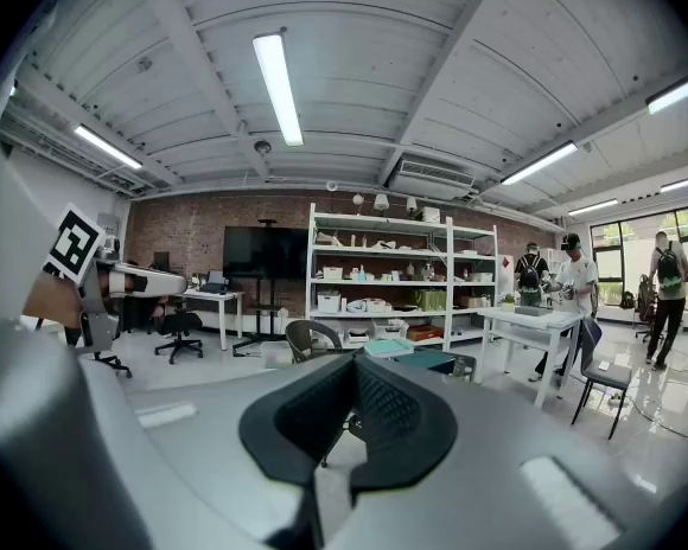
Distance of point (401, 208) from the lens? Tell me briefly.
Roughly 2.89 m from the viewpoint.
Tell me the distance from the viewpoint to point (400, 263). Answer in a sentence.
It's about 2.89 m away.
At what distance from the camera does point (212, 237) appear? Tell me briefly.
2.74 m.
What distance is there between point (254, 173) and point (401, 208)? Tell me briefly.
2.71 m or so.
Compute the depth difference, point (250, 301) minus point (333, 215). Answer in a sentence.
It's 0.52 m deeper.
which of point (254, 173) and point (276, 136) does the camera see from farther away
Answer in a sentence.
Point (254, 173) lies farther out.
